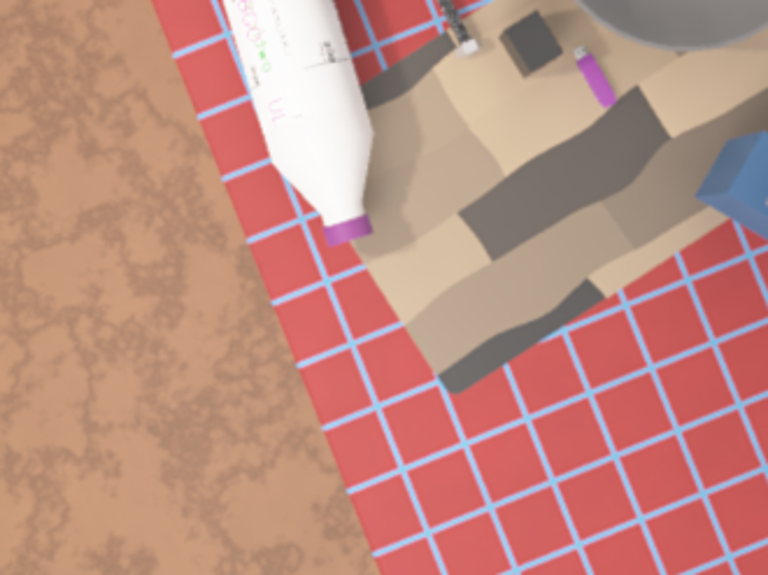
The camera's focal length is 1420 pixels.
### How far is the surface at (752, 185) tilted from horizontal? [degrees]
0

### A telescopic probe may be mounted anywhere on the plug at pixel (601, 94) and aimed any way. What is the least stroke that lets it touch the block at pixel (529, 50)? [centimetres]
1.2

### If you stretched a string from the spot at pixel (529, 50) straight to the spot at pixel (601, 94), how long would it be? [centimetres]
6.4

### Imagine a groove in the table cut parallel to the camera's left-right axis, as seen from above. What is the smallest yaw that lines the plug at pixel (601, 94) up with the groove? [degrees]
60

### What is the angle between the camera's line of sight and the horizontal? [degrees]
88

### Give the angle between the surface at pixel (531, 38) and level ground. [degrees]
0

